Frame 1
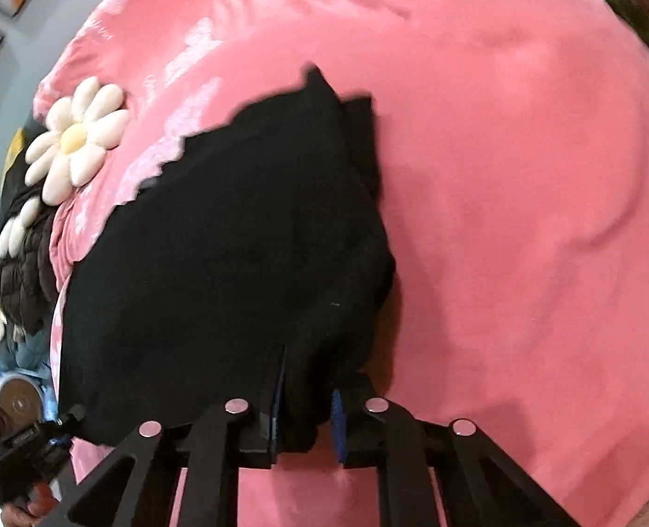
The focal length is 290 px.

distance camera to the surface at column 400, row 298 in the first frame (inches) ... 5.6
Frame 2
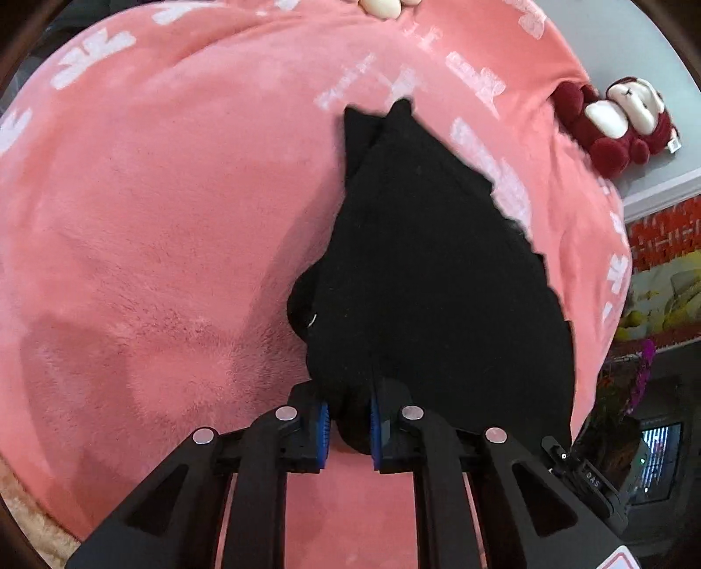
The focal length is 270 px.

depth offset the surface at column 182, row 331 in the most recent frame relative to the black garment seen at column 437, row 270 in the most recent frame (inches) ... -2.8
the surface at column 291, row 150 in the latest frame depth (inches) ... 6.1
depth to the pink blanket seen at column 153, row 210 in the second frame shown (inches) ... 4.4
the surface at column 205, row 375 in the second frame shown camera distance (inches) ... 4.3
